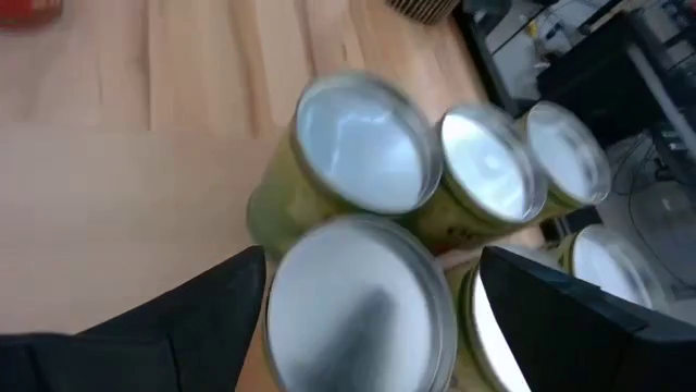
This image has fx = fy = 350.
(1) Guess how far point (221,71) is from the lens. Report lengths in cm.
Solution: 29.7
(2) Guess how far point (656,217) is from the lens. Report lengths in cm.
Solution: 211.5
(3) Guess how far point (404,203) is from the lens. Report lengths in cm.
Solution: 14.0
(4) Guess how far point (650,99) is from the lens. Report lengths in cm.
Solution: 173.9
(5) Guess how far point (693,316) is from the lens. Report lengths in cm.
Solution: 182.5
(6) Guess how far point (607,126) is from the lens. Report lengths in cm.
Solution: 193.1
